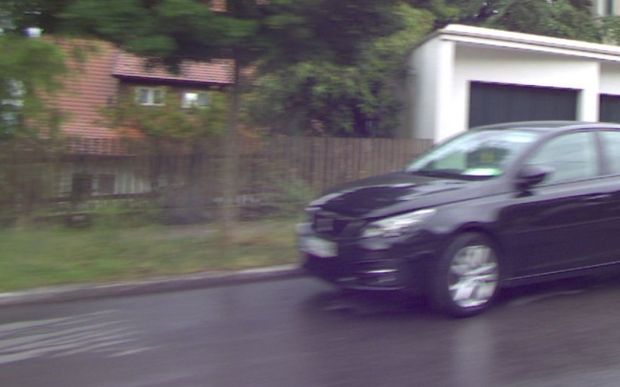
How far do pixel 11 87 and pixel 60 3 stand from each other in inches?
157

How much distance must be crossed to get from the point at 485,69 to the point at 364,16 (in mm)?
6090

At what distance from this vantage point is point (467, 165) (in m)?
6.05

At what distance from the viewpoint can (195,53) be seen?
24.3 feet

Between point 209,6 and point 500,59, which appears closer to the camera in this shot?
point 209,6

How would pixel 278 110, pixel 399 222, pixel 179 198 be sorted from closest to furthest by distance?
pixel 399 222 < pixel 179 198 < pixel 278 110

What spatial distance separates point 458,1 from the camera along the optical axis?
2185 centimetres

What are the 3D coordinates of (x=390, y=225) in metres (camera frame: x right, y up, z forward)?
(0.61, -0.23, 5.50)

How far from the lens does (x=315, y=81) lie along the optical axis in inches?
510

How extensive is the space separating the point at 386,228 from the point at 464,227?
27.2 inches

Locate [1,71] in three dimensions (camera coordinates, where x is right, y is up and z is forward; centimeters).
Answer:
(-436, 171, 1106)

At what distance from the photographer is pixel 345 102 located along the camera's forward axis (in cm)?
1461

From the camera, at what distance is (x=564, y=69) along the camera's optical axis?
13583 millimetres

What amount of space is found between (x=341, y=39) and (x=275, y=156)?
4475mm

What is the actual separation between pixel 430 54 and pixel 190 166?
182 inches

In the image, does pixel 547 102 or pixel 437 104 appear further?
pixel 547 102

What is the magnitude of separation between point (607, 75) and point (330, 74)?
5718mm

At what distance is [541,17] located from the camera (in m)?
20.3

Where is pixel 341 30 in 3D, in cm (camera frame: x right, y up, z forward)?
(36, 178, 828)

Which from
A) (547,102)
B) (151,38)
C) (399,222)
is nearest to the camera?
(399,222)

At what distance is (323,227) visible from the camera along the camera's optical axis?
5.82 meters

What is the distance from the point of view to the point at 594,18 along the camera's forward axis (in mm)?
20433

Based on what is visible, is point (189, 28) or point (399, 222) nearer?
point (399, 222)
